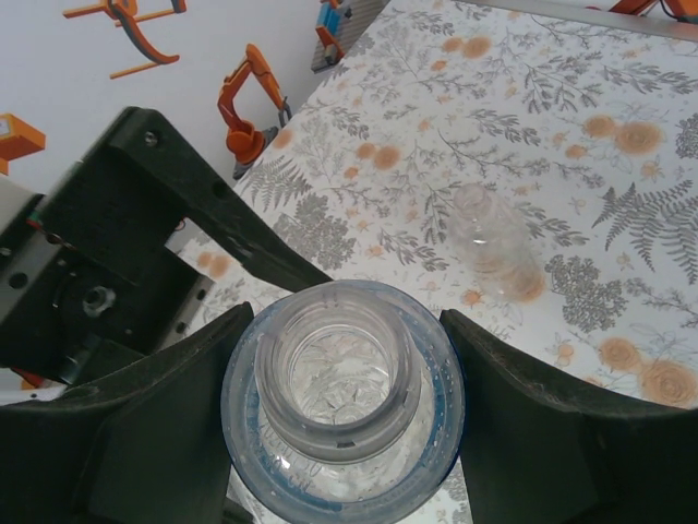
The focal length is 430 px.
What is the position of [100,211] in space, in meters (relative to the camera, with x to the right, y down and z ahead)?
(-0.095, -0.019, 0.162)

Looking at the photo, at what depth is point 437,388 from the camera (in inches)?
4.05

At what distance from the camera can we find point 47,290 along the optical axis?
0.16 m

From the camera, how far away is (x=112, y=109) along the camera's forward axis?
617 mm

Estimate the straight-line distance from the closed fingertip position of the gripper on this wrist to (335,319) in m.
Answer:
0.04

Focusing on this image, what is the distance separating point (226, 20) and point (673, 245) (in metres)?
0.66

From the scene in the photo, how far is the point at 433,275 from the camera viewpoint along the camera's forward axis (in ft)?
1.61

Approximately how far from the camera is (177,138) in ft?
0.55

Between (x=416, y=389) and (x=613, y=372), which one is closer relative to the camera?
(x=416, y=389)

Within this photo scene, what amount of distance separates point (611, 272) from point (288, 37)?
0.62m

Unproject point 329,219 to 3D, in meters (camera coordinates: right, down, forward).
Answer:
(-0.030, -0.056, 0.601)

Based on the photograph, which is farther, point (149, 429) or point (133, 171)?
point (133, 171)

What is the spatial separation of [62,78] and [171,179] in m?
0.54

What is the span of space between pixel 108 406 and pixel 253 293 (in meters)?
0.56

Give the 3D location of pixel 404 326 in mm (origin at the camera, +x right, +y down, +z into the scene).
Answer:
(13, 16, 103)

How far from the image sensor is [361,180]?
603mm

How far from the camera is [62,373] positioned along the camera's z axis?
16.9 centimetres

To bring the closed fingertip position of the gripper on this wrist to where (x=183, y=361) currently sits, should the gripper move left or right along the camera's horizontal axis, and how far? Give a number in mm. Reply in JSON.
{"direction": "left", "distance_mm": 35}

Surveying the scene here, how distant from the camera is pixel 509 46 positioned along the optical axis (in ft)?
1.89

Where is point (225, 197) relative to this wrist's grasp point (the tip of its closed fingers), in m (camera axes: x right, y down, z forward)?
(-0.052, -0.046, 0.032)

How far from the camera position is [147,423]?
0.232ft

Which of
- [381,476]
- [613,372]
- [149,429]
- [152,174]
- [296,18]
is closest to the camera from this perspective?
[149,429]

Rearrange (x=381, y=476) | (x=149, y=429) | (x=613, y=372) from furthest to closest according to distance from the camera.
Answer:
(x=613, y=372) > (x=381, y=476) > (x=149, y=429)

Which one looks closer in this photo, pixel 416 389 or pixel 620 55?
pixel 416 389

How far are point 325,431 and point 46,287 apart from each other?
0.13 metres

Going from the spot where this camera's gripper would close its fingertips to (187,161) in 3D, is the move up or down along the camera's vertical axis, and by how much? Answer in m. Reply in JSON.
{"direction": "up", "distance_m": 0.059}

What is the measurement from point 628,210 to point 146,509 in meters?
0.47
